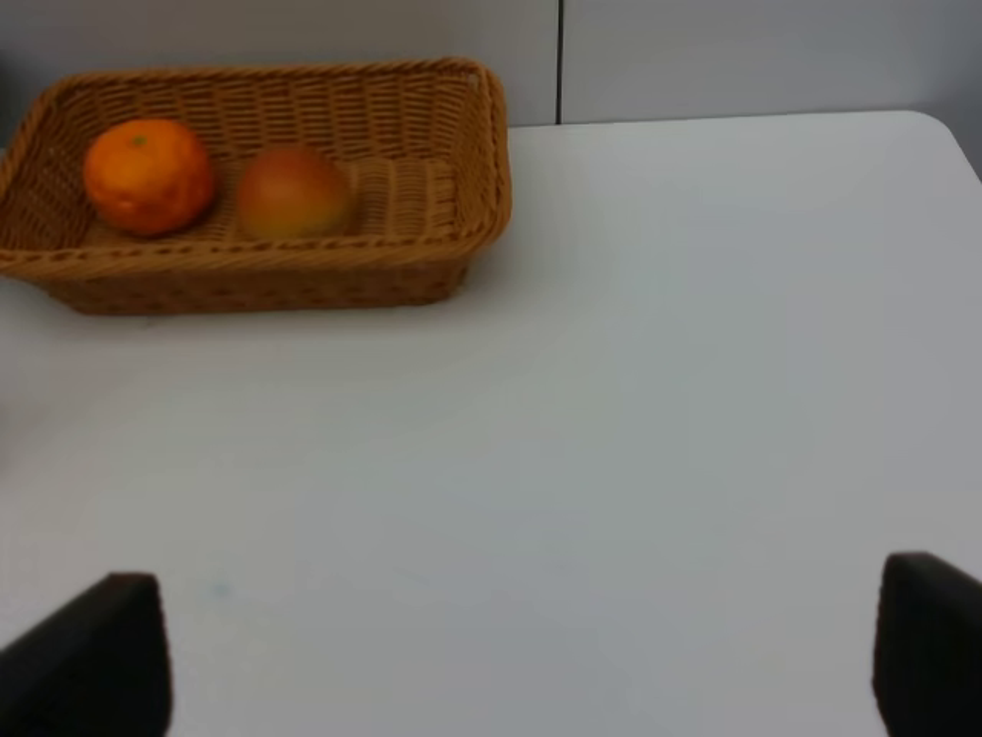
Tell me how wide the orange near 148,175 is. 69 mm.
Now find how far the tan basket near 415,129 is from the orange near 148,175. 167 mm.
